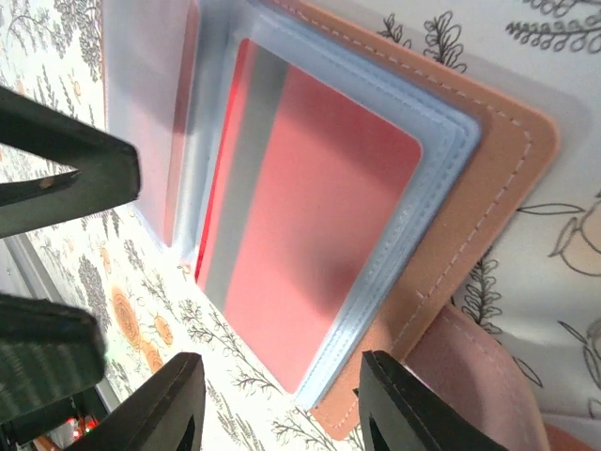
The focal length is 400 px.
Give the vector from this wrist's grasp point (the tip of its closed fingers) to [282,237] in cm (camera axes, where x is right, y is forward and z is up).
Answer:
(-0.2, 1.0, 3.2)

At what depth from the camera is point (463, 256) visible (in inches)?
3.04

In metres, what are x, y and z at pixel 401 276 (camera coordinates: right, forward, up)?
(0.021, 0.085, -0.011)

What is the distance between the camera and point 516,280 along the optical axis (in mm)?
76

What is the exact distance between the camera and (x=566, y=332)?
2.85 inches

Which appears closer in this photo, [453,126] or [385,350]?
[453,126]

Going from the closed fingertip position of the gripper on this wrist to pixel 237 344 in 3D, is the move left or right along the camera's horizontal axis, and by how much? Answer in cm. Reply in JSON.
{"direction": "left", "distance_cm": 2.2}

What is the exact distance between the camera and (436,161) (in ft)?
0.237

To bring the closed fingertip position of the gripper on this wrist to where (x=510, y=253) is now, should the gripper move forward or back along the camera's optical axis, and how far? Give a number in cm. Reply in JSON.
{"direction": "back", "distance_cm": 1.9}

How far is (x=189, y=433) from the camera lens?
8.2 cm

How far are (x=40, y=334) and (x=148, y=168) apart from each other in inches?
3.70

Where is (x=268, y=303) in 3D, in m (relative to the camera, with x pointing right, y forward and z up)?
(-0.010, 0.117, -0.023)

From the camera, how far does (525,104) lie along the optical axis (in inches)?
2.62

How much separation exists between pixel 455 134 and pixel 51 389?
80 mm

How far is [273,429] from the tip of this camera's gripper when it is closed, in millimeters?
75

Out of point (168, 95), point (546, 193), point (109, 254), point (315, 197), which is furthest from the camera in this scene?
point (109, 254)

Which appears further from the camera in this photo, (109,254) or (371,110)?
(109,254)

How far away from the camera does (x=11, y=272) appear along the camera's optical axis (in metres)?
0.578

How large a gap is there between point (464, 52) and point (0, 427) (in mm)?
444

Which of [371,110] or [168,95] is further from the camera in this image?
[168,95]

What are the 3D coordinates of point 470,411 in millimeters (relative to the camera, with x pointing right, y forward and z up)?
(34, 81, -37)

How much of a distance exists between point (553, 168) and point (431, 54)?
0.030 meters

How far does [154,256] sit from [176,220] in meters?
0.063

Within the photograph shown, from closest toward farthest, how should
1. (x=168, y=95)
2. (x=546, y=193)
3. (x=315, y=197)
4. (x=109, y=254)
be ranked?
(x=546, y=193) → (x=315, y=197) → (x=168, y=95) → (x=109, y=254)

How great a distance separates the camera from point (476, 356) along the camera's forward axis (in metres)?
0.082

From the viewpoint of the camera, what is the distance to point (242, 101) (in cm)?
10.1
